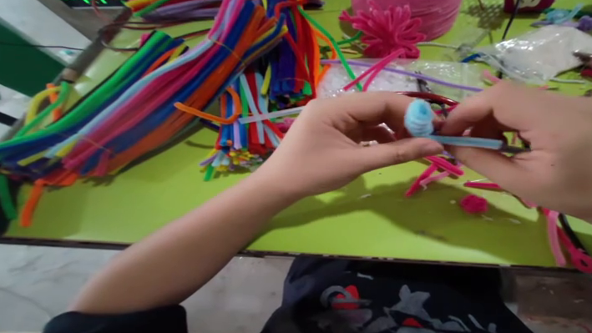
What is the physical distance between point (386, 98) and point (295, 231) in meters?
0.181

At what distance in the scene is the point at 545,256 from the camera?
16.9 cm

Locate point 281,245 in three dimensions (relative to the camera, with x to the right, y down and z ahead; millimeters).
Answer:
(-13, 101, 255)

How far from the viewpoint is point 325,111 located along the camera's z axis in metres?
0.161

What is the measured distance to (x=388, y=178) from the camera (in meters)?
0.265

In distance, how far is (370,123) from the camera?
0.199 meters

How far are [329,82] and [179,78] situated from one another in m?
0.166

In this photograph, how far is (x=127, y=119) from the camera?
0.348 meters

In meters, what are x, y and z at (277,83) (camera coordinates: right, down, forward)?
(-0.016, -0.127, 0.342)

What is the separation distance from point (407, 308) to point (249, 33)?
0.444m

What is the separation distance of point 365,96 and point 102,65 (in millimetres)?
536

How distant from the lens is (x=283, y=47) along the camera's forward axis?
375 millimetres

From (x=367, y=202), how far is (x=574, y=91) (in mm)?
326

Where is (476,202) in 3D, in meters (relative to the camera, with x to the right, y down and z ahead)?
(0.170, 0.043, 0.212)

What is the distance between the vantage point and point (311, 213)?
26.5 cm

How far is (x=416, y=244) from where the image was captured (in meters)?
0.213

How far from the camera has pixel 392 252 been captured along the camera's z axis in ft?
0.711
